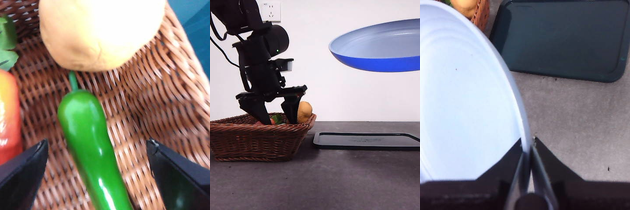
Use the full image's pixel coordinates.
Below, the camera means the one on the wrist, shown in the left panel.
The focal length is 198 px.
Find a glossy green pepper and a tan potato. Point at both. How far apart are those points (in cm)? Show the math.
Glossy green pepper: pixel (88, 146), depth ≈ 13.2 cm
Tan potato: pixel (99, 31), depth ≈ 10.7 cm
Difference in the image plane ≈ 6.8 cm
Depth difference = 13.2 - 10.7 = 2.5 cm
Total distance = sqrt(difference in the image plane^2 + depth difference^2) = sqrt(6.8^2 + 2.5^2) = 7.2 cm
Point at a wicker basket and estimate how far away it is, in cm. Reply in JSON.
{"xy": [160, 109], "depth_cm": 14.8}
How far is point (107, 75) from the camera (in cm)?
17.5
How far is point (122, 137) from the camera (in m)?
0.171
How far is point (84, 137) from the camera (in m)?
0.132
